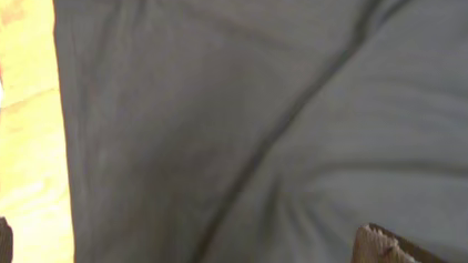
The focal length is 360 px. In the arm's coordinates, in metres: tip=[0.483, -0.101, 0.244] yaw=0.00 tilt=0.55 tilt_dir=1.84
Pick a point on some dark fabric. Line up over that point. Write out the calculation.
Dark fabric: at (297, 44)
Where the gripper would land: (225, 163)
Offset right in the picture: about 0.068 m
Offset up in the picture: about 0.112 m
Picture right, in the arm's axes = (cos(yaw), sin(yaw)) = (cos(0.00), sin(0.00)) = (1.000, 0.000)
Picture up, in the arm's axes = (-sin(yaw), cos(yaw)) = (0.000, 1.000)
Move = offset right * picture right + offset up * picture up = 0.068 * (1.000, 0.000) + 0.112 * (0.000, 1.000) = (0.068, 0.112) m
New position = tip + move = (0.483, -0.101) + (0.068, 0.112) = (0.551, 0.011) m
Length of the move = sqrt(0.068^2 + 0.112^2) = 0.131 m
Lined up before the move (within 0.02 m)? 0.131 >= 0.02, so no
